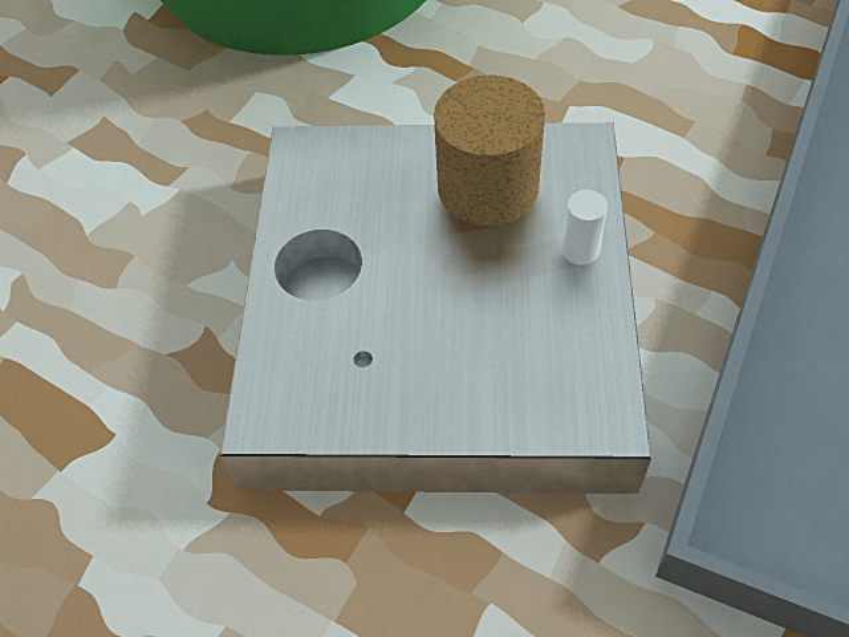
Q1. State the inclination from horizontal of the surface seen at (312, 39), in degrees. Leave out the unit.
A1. 71

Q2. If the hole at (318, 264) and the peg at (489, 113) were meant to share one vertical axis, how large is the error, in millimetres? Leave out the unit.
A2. 55

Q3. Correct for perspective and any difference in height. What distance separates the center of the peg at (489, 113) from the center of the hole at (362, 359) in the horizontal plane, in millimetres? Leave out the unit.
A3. 68

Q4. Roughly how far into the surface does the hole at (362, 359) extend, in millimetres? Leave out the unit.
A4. 3

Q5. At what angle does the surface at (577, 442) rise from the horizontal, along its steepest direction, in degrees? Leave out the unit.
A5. 0

